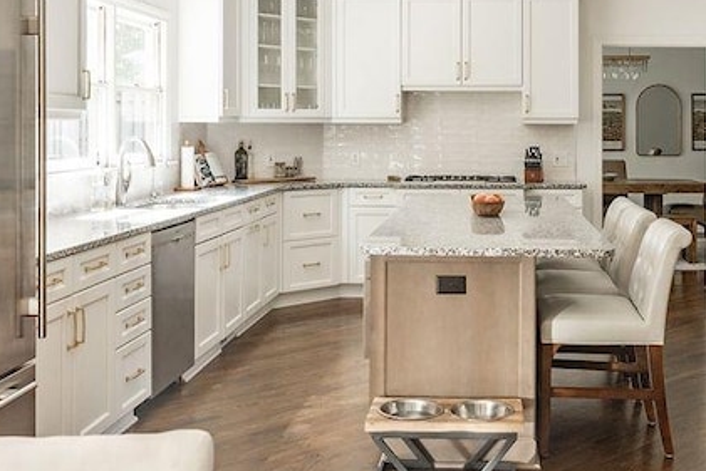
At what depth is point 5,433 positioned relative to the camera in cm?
234

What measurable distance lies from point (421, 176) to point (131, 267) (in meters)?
3.92

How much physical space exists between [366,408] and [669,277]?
1.55 meters

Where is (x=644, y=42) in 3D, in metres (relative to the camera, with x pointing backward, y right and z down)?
(-7.52, 2.43, -1.60)

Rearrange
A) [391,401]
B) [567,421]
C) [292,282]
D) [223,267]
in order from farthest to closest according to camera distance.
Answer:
[292,282]
[223,267]
[567,421]
[391,401]

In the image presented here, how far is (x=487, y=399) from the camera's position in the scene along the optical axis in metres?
3.45

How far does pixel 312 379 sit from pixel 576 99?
3554 millimetres

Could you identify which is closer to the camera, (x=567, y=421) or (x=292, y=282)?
(x=567, y=421)

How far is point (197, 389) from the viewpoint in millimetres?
4677

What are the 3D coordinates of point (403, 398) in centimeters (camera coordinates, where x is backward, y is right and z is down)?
(-348, 19, 61)

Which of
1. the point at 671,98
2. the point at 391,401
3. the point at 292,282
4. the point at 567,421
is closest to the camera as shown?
the point at 391,401

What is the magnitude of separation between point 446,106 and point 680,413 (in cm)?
394

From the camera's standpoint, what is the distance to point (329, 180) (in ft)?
25.2

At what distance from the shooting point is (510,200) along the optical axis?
5.96 m

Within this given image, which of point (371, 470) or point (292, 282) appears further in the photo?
point (292, 282)

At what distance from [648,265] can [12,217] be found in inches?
96.6

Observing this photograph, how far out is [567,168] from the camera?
759 cm

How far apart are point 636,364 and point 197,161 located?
146 inches

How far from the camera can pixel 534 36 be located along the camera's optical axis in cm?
715

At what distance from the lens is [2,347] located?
7.47 feet

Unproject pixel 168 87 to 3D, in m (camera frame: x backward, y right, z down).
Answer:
(-6.15, -1.25, -1.00)

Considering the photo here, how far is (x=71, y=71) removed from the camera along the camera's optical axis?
11.7ft

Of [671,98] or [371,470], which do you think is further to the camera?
[671,98]
